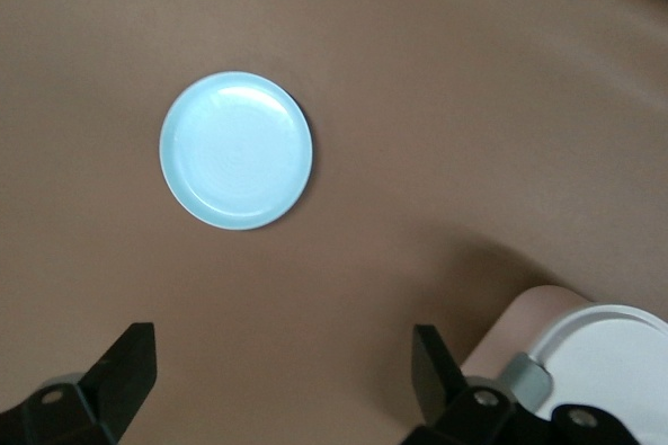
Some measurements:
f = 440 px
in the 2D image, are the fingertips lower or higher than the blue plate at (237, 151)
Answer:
lower
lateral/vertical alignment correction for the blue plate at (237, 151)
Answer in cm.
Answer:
left 8.0, up 6.9
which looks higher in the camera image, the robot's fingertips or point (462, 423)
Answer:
the robot's fingertips
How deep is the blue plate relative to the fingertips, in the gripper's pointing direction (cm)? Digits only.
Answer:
37.1
